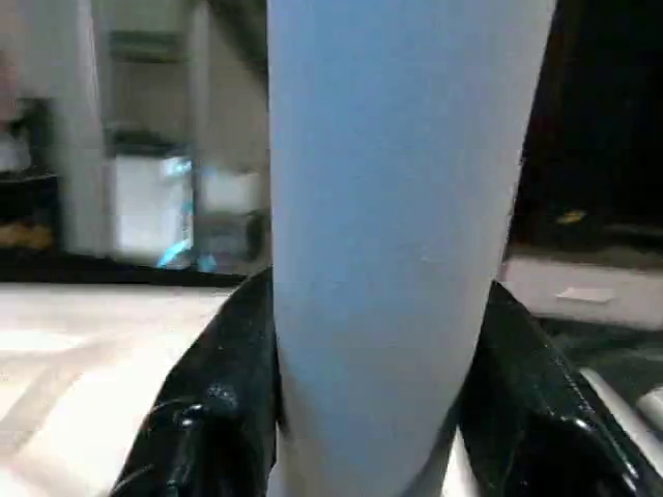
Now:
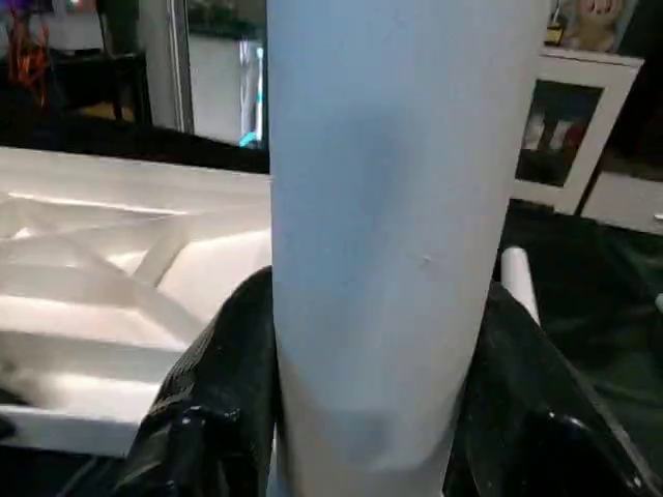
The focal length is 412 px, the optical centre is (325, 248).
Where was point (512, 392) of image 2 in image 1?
on the gripper
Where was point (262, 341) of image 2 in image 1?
on the gripper
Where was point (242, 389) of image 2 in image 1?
on the gripper
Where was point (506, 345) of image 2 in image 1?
on the gripper
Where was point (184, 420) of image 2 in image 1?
on the gripper
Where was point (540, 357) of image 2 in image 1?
on the gripper
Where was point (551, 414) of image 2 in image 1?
on the gripper
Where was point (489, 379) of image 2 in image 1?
on the gripper
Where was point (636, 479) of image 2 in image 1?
on the gripper
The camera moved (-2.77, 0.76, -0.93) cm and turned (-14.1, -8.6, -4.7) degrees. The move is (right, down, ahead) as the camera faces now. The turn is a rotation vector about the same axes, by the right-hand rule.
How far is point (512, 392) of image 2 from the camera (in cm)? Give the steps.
In image 1: it moves with the camera, so can't triangulate
Estimated depth ≈ 6.5 cm
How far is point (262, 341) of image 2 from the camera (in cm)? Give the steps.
In image 1: it moves with the camera, so can't triangulate
Estimated depth ≈ 7.6 cm
